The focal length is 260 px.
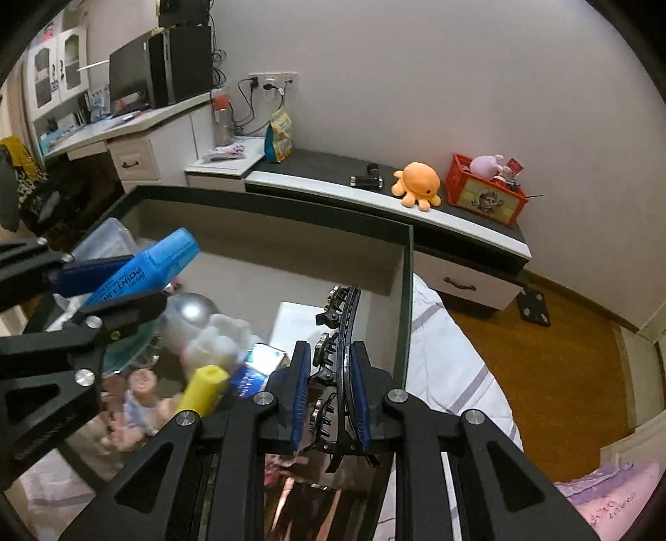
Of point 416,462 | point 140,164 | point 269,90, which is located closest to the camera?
point 416,462

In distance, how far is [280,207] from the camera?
19.3 centimetres

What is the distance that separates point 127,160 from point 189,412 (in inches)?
44.48

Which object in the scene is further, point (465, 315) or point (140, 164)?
point (465, 315)

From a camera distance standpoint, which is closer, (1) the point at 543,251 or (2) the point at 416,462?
(2) the point at 416,462

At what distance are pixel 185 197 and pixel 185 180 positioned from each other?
0.940 metres

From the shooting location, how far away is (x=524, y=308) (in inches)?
42.63

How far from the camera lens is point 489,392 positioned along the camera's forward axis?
0.153m

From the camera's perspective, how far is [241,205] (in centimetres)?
19.7

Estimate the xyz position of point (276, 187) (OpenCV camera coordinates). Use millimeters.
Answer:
(-185, -355, 870)

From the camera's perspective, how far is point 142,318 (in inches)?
3.77

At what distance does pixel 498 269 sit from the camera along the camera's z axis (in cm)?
86.5

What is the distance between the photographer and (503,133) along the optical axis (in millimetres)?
755

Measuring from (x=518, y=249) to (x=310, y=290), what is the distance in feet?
3.134

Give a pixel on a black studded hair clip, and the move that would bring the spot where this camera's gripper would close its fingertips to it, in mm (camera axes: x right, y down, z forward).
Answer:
[339, 366], offset (4, -3, -28)

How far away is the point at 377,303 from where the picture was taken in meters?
0.197

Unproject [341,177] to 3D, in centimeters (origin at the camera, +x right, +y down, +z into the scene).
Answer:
(5.3, -41.6, 92.5)

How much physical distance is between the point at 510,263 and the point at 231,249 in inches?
40.11
